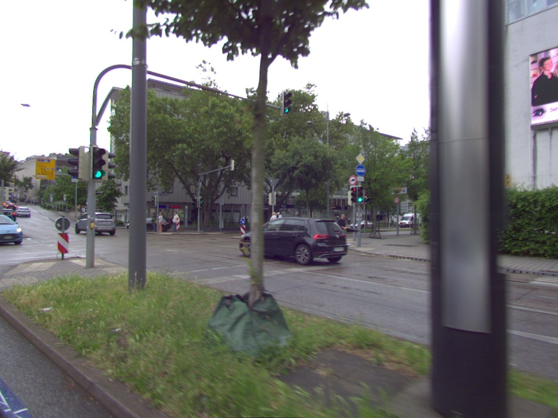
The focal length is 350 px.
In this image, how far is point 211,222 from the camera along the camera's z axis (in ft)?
134

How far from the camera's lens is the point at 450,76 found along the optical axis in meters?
2.10

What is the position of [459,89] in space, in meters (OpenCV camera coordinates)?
(1.06, -0.69, 2.09)

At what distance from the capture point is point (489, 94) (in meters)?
2.00

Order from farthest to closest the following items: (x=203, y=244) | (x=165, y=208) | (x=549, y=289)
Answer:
1. (x=165, y=208)
2. (x=203, y=244)
3. (x=549, y=289)

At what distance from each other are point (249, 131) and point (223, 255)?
1008 cm

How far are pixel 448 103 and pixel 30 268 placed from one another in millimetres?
10490

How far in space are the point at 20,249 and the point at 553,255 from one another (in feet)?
70.8

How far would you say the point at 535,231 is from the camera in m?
13.4

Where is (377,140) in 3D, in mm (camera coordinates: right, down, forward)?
(6788, -4597, 24318)

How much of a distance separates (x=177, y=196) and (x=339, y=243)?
47.9 metres

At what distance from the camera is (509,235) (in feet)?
45.8

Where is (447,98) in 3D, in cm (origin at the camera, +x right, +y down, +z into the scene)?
(102, -65, 215)

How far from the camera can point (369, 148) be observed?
79.0 feet

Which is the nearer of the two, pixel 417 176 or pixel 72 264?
pixel 72 264

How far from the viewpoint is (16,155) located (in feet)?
103

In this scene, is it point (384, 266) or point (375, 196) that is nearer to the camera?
point (384, 266)

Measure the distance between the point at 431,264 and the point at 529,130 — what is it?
2240 cm

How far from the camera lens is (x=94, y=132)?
350 inches

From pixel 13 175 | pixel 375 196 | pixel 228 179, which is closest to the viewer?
pixel 375 196

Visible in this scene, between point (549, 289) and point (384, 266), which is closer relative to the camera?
point (384, 266)

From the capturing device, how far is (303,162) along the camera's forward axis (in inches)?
1054

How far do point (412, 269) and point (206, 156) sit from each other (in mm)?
26400
